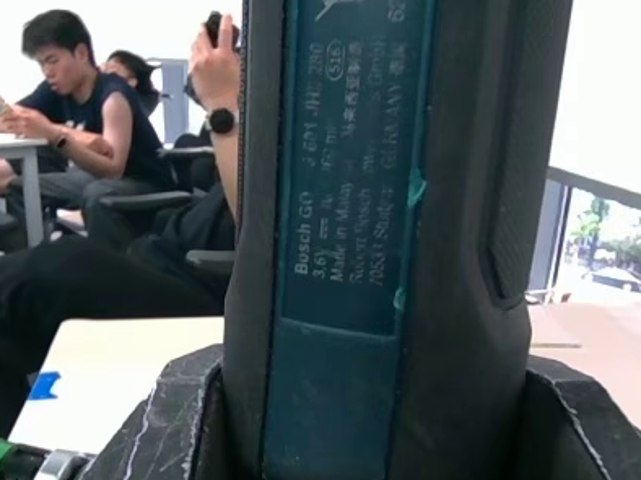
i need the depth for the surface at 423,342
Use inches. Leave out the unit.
2.5

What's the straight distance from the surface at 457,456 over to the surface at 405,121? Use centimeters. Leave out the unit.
3.7

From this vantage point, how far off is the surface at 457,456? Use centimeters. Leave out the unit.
6.9

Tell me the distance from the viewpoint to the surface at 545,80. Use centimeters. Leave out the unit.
6.4

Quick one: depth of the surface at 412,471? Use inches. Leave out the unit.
2.7

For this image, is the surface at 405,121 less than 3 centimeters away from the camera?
Nope.

